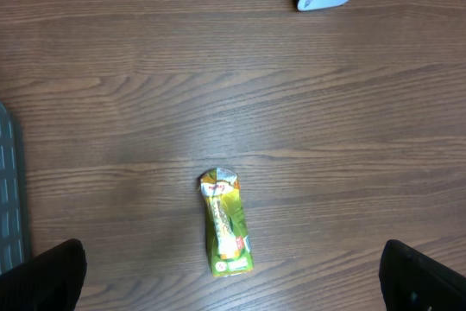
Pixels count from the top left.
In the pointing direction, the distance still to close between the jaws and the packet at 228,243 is 201 millimetres.
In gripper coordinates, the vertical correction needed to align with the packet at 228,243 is 184 millimetres down.
